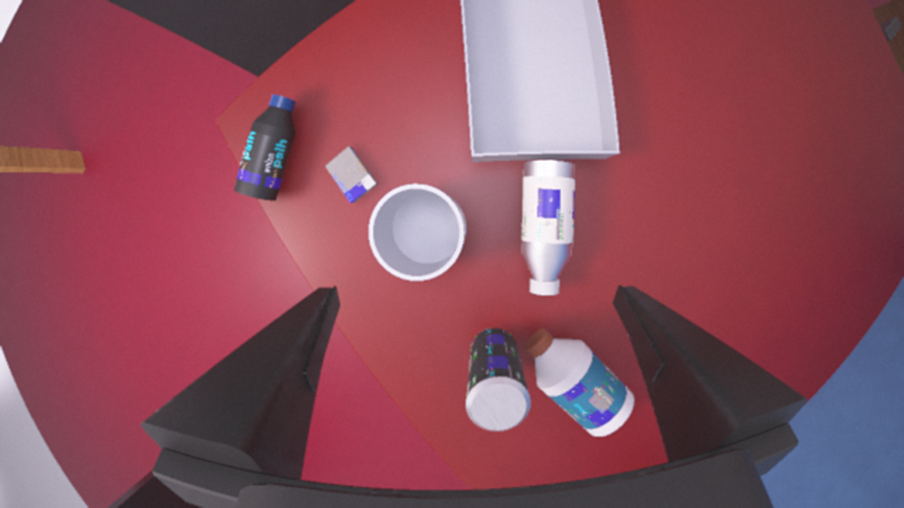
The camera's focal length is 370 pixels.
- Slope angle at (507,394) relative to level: 1°
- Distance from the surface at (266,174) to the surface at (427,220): 18.6 cm
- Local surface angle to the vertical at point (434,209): 90°
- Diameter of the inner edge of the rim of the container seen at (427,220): 7.8 cm
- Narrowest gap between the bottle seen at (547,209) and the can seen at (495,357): 5.5 cm
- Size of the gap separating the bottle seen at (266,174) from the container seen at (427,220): 13.6 cm
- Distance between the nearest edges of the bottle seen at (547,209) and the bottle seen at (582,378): 3.9 cm
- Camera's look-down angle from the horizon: 82°
